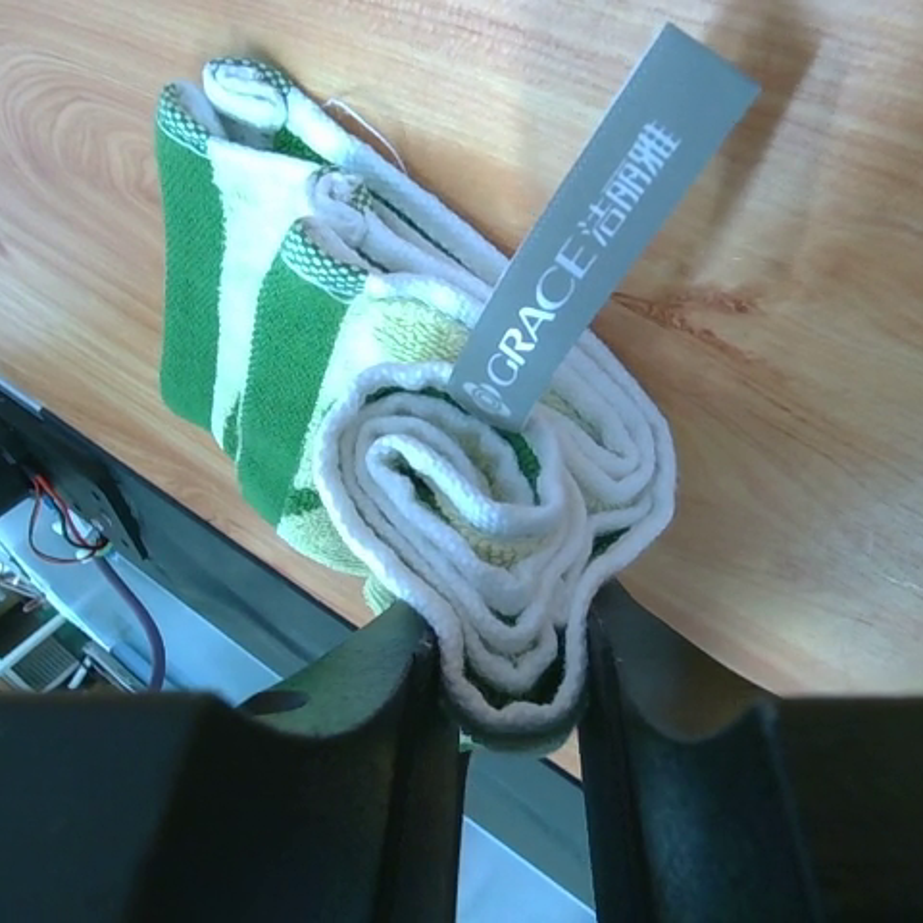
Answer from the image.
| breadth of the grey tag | 1.3 centimetres |
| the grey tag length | 5.5 centimetres |
